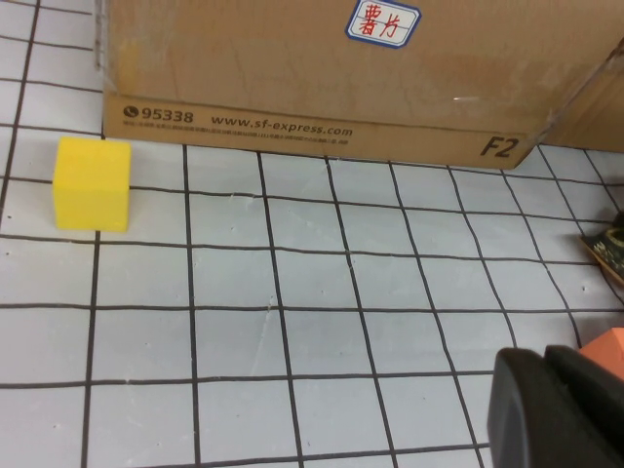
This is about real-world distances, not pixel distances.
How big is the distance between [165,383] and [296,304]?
0.282 ft

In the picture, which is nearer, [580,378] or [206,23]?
[580,378]

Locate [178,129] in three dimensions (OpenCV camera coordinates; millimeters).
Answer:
(-81, -73, 369)

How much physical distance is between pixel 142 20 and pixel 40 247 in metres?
0.128

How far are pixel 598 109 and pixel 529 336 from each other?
0.650ft

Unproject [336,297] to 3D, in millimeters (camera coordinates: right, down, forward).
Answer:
(17, 30, 348)

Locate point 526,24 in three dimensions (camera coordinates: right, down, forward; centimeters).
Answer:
(12.5, -12.7, 34.1)

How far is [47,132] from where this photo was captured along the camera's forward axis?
1.177ft

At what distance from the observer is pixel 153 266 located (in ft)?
1.065

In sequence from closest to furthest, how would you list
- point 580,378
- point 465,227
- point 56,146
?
point 580,378
point 56,146
point 465,227

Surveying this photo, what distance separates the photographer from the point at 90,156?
312 mm

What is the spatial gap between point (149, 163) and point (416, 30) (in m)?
0.176

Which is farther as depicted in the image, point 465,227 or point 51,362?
point 465,227

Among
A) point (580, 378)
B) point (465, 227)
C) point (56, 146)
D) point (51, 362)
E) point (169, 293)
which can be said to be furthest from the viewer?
point (465, 227)

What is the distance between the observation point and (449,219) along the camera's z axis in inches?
16.33

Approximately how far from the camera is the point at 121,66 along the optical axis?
1.056 ft

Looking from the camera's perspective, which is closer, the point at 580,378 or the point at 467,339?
the point at 580,378

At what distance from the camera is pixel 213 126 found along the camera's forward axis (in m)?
0.371

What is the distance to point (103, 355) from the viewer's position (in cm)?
28.8

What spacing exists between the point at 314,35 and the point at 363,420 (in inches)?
8.15

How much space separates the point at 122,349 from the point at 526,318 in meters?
0.247

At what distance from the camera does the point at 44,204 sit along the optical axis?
1.078ft

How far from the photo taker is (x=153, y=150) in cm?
37.4
